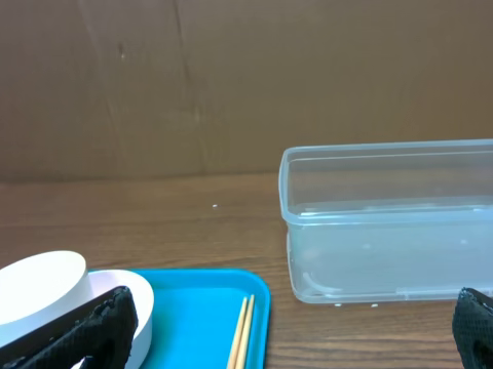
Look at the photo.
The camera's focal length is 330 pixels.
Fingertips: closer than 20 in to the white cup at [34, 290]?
Yes.
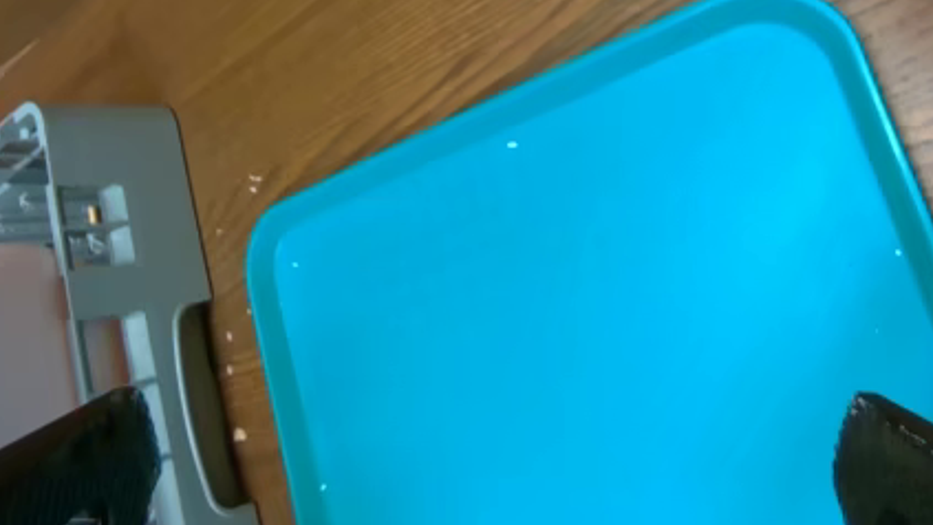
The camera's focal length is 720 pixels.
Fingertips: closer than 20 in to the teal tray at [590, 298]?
Yes.
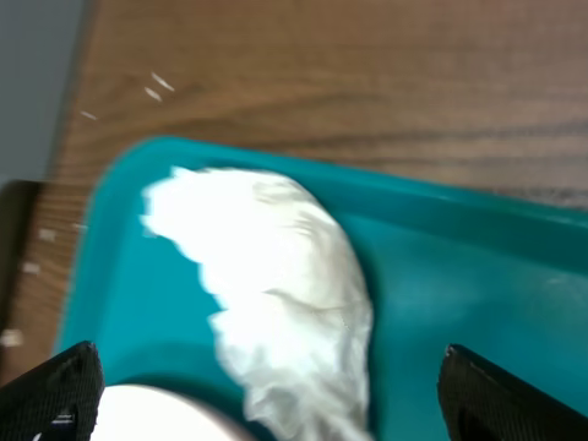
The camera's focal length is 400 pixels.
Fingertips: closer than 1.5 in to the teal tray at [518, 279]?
No.
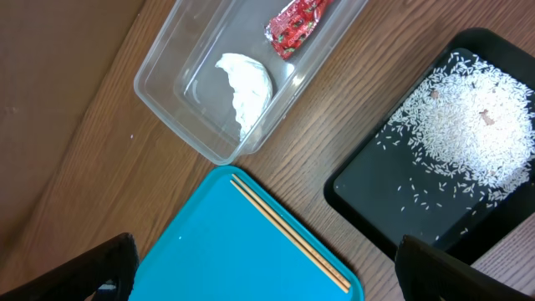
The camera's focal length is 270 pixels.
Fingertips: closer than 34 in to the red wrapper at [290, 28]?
Yes.
